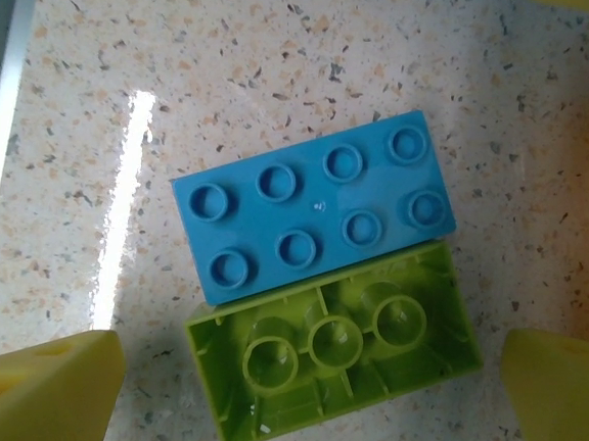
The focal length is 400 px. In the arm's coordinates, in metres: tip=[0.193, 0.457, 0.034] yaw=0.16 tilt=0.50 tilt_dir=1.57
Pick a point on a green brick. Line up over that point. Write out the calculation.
Green brick: pixel (290, 357)
Spot straight below the gripper: (310, 348)
Offset right in the picture: about -0.006 m
Offset up in the picture: about -0.003 m
Picture right, in the arm's axes = (cos(yaw), sin(yaw)) = (cos(0.16), sin(0.16)) = (0.987, 0.159)
Picture up, in the arm's axes = (-sin(yaw), cos(yaw)) = (-0.159, 0.987)
Move = offset right * picture right + offset up * picture up = -0.006 * (0.987, 0.159) + (-0.003) * (-0.159, 0.987) = (-0.005, -0.004) m
Target = tip + move = (0.193, 0.457) + (-0.005, -0.004) = (0.188, 0.453) m
Length of the move = sqrt((-0.005)^2 + (-0.004)^2) = 0.006 m
Lined up before moving (within 0.02 m)? 0.006 < 0.02, so yes
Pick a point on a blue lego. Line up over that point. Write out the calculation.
Blue lego: pixel (284, 216)
Spot straight below the gripper: (310, 348)
Offset right in the picture: about -0.006 m
Offset up in the picture: about 0.030 m
Picture right, in the arm's axes = (cos(yaw), sin(yaw)) = (cos(0.16), sin(0.16)) = (0.987, 0.159)
Picture up, in the arm's axes = (-sin(yaw), cos(yaw)) = (-0.159, 0.987)
Move = offset right * picture right + offset up * picture up = -0.006 * (0.987, 0.159) + 0.030 * (-0.159, 0.987) = (-0.011, 0.029) m
Target = tip + move = (0.193, 0.457) + (-0.011, 0.029) = (0.182, 0.486) m
Length of the move = sqrt((-0.011)^2 + 0.029^2) = 0.031 m
Lined up before moving (within 0.02 m)? 0.031 >= 0.02, so no
